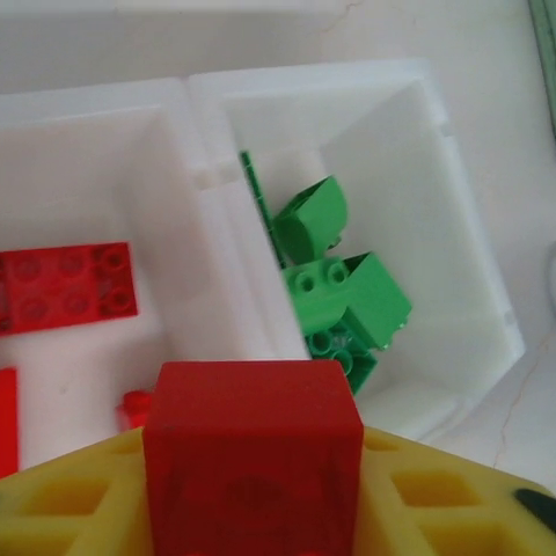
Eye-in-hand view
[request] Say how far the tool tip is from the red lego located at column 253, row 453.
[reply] roughly 2.8 centimetres
